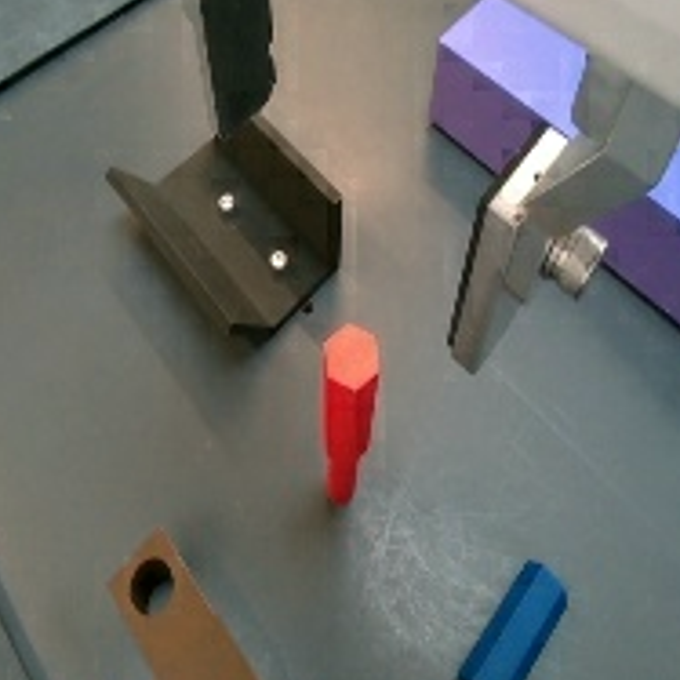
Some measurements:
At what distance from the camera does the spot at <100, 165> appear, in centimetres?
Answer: around 39.0 cm
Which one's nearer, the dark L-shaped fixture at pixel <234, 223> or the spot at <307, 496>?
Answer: the spot at <307, 496>
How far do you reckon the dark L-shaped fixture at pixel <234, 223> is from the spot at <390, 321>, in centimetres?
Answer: around 11.1 cm
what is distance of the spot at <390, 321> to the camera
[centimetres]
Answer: around 34.6 cm
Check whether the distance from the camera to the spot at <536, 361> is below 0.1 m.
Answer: no
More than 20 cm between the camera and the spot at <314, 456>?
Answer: yes
